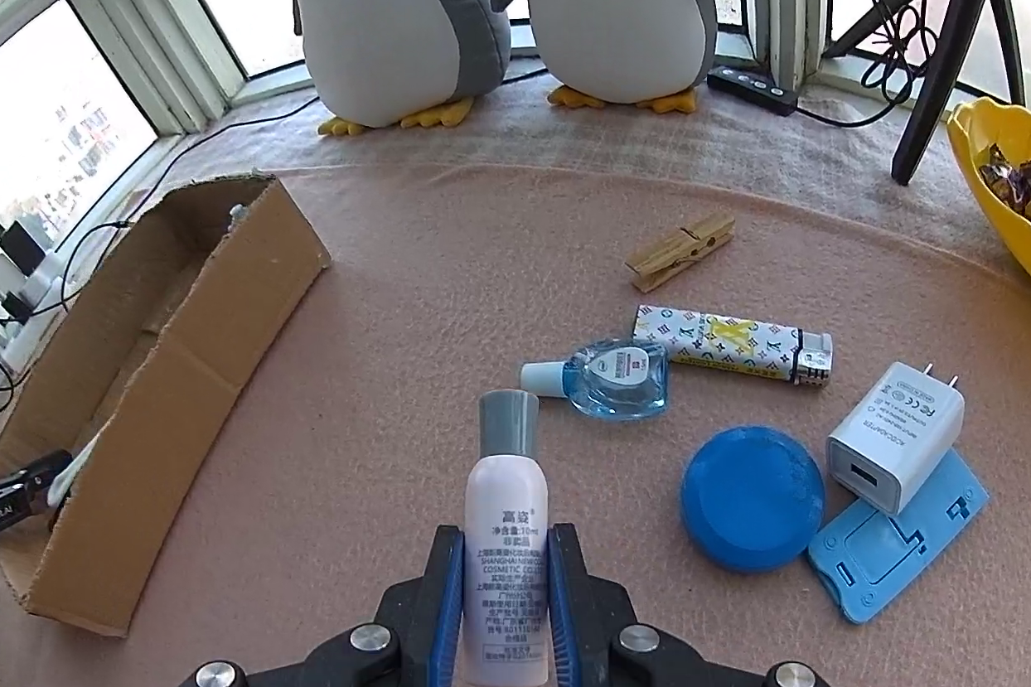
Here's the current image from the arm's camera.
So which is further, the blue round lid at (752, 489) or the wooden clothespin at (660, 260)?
Comparing the wooden clothespin at (660, 260) and the blue round lid at (752, 489), the more distant object is the wooden clothespin.
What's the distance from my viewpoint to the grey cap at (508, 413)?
The range from the camera to the grey cap at (508, 413) is 12 centimeters.
